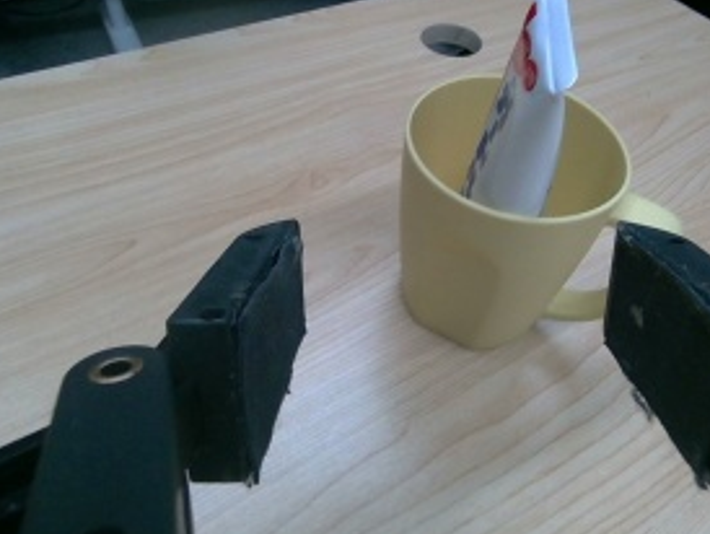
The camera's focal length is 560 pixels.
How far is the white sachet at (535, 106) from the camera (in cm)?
17.9
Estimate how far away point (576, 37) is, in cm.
47.3
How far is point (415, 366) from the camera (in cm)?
26.1
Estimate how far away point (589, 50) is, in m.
0.463
